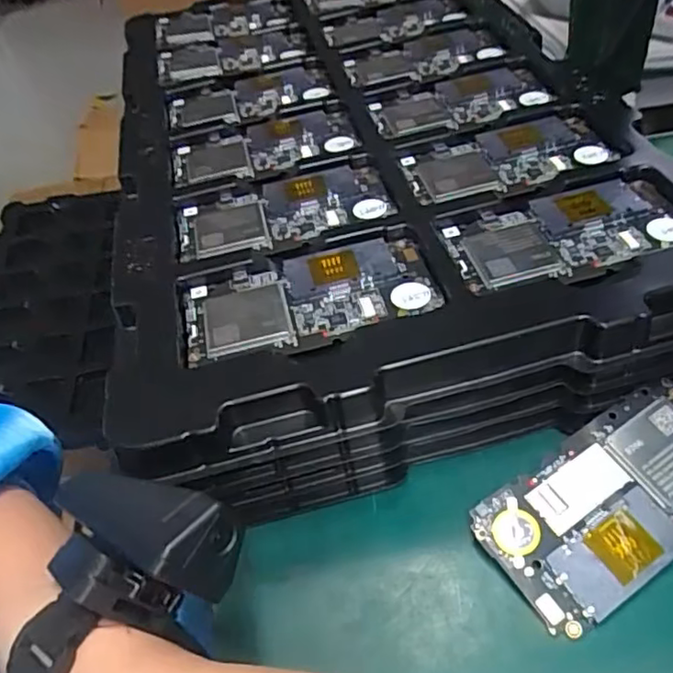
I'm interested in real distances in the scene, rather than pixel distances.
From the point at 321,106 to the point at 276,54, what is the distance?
11.6cm

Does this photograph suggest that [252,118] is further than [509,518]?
Yes

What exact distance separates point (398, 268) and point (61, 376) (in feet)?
0.712

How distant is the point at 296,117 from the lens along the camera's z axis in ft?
1.518

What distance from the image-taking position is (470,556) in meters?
0.259

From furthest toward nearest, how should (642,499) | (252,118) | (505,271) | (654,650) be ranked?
(252,118) > (505,271) > (642,499) > (654,650)

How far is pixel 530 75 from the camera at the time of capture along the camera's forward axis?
0.457 metres

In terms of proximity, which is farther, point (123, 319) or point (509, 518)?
point (123, 319)

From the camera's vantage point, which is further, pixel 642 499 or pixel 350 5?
pixel 350 5

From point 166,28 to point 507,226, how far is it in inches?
16.78

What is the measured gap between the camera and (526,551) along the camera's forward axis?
251mm

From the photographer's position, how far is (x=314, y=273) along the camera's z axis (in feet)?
1.080

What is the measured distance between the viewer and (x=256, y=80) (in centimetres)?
51.5

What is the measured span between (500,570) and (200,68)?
46.4 centimetres

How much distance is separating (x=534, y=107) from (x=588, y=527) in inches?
11.33

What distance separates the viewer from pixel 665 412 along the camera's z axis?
0.278 meters

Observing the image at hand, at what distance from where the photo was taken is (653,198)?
0.335 metres

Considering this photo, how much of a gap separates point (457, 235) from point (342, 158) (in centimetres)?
10.6

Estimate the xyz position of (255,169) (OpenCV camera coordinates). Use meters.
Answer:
(-0.051, -0.109, 0.424)

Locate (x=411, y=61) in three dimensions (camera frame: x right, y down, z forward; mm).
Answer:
(62, -217, 504)

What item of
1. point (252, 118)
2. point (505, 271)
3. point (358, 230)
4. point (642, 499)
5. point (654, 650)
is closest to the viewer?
point (654, 650)

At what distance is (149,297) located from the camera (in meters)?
0.334

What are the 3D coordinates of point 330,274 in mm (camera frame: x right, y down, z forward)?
(-2, -31, 326)
